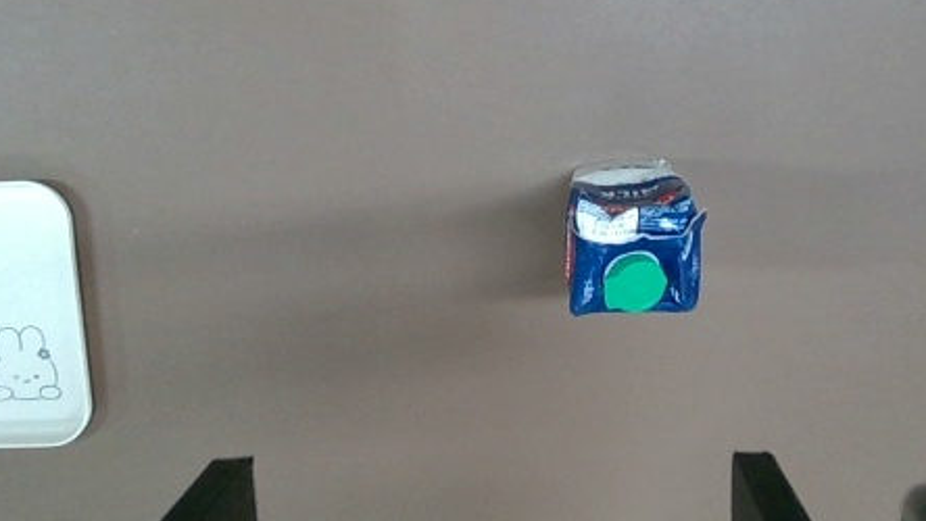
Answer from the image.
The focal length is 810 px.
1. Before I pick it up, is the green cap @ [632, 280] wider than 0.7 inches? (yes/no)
Yes
